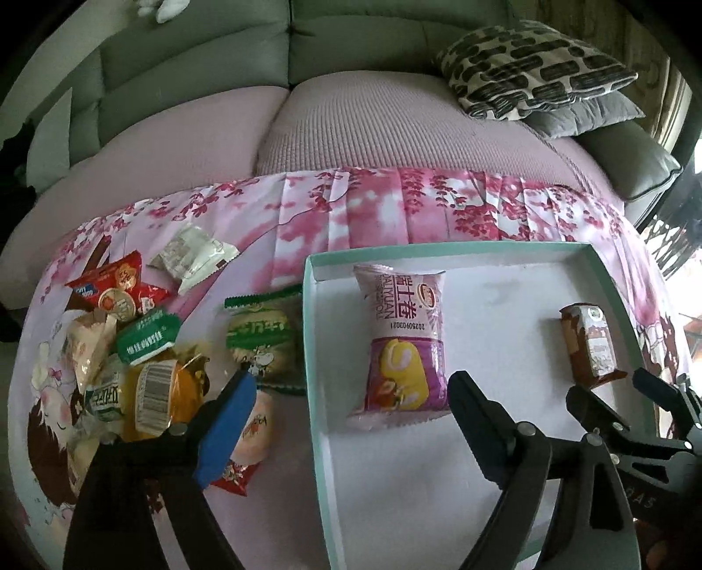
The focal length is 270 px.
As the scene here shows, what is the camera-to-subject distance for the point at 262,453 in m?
0.142

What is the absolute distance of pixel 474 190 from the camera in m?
0.267

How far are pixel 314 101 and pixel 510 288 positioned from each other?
19.17 inches

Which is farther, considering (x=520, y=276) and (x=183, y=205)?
(x=183, y=205)

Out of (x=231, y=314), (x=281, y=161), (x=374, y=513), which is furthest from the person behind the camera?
(x=281, y=161)

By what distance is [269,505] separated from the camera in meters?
0.130

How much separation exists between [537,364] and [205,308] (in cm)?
26.8

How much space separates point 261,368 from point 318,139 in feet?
1.066

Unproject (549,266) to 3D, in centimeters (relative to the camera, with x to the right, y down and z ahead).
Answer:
(19.9, -3.5, 21.3)

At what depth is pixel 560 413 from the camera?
0.482ft

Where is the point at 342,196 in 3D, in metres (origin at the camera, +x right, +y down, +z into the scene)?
(-0.008, -0.107, 0.259)

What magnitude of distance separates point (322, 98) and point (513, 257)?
46.6 cm

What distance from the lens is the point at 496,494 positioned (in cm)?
12.6

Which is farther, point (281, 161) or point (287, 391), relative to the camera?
point (281, 161)

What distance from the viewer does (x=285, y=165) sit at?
0.325 metres

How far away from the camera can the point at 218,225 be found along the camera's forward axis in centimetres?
23.9

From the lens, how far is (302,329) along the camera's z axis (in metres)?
0.157

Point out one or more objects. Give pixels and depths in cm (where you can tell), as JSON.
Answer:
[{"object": "pink blossom-print cloth", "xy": [386, 206], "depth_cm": 24.4}, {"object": "patterned cushion", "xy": [535, 66]}, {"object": "grey-green sofa", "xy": [198, 53]}]
